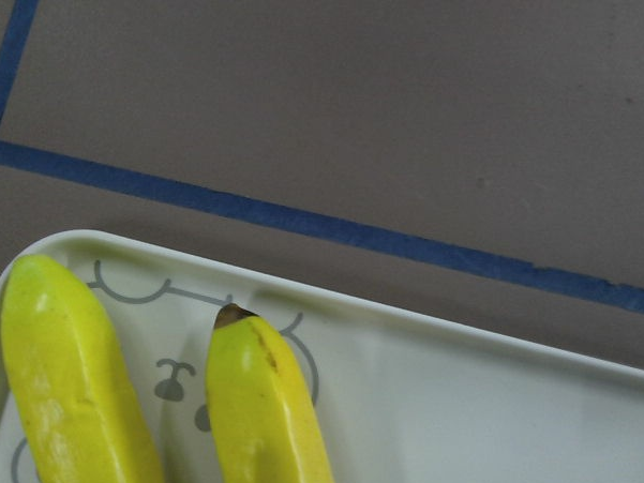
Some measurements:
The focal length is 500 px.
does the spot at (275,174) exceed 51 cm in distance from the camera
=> No.
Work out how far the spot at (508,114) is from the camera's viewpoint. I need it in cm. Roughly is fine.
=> 21
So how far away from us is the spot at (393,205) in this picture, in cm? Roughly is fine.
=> 20
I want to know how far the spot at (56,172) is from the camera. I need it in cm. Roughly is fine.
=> 21
